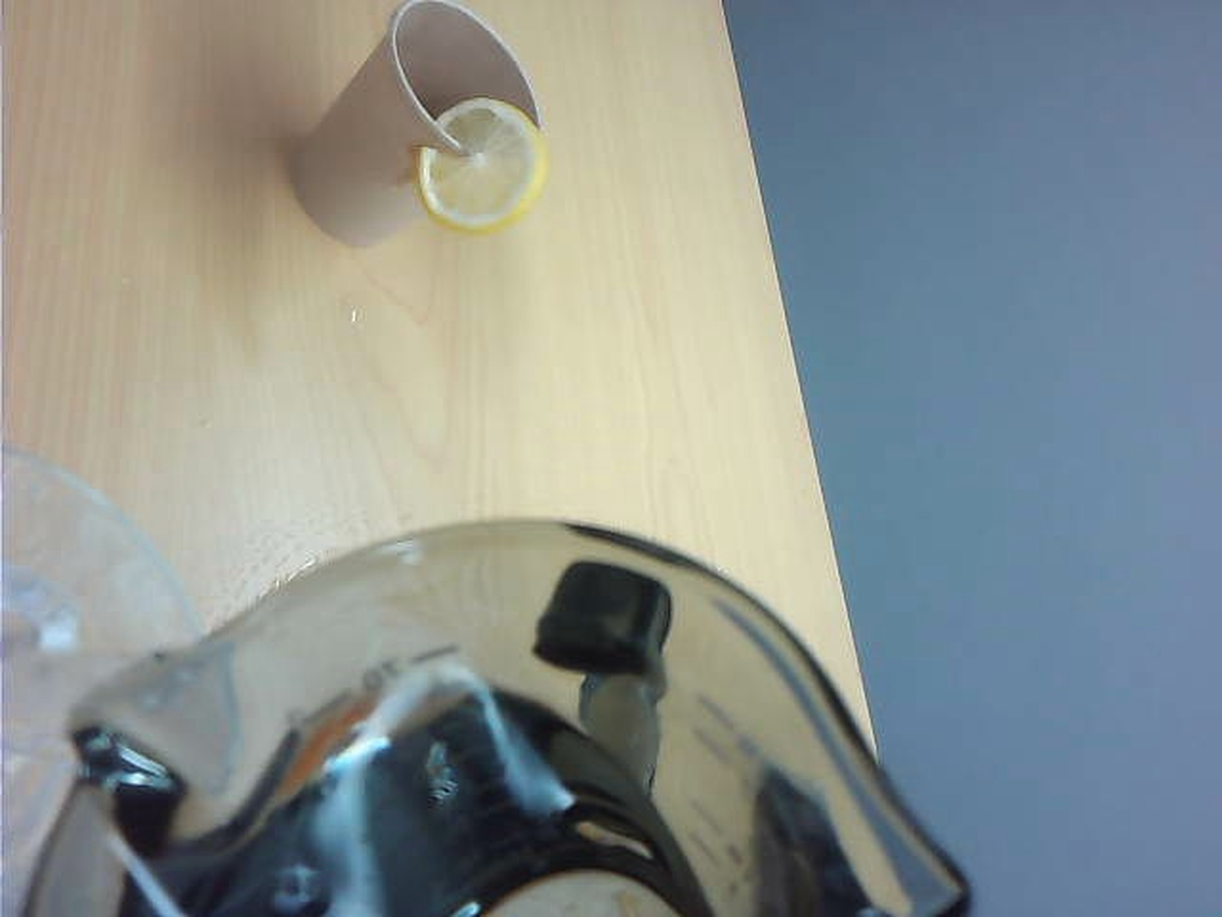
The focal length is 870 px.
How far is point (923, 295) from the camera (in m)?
0.66
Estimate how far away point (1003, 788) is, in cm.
57.0
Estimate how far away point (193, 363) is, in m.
0.33
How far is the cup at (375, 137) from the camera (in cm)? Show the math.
Real span ≈ 11.1 cm
Opposite edges: (298, 197), (500, 40)
Span in the image = √((500 - 298)² + (197 - 40)²) = 256 px
Distance = focal length × real span / span in the image = 870 × 11.1 / 256 = 37.7 cm
